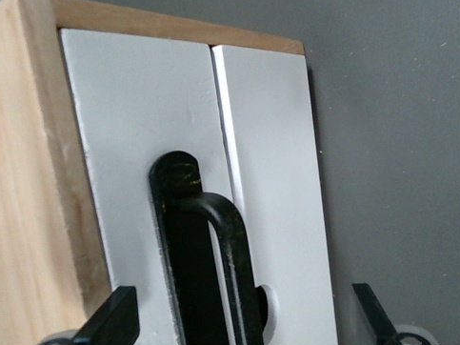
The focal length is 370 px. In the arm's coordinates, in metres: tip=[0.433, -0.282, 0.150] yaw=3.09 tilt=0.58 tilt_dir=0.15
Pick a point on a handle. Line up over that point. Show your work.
Handle: at (232, 291)
Where the gripper would land: (245, 309)
Offset right in the picture ~ -0.003 m
Offset up in the picture ~ 0.011 m
Picture right, in the arm's axes = (cos(yaw), sin(yaw)) = (cos(3.09), sin(3.09)) = (-0.999, 0.052)
Picture up, in the arm's axes = (-sin(yaw), cos(yaw)) = (-0.052, -0.999)
Move = offset right * picture right + offset up * picture up = -0.003 * (-0.999, 0.052) + 0.011 * (-0.052, -0.999) = (0.002, -0.011) m
Target = tip + move = (0.433, -0.282) + (0.002, -0.011) = (0.435, -0.293) m
Distance to move = sqrt(0.002**2 + (-0.011)**2) = 0.011 m
Already lined up (within 0.02 m)? 0.011 < 0.02, so yes
